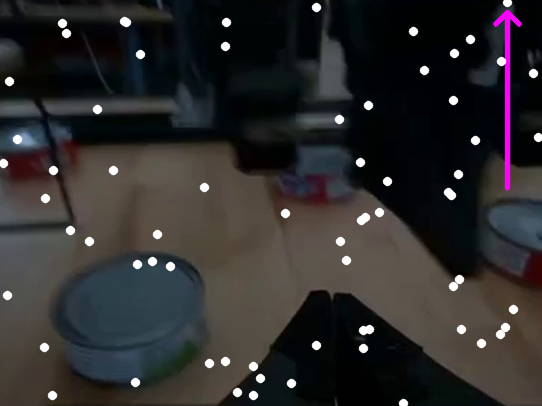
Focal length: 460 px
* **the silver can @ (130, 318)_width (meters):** 0.08
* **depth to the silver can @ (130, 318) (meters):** 0.25
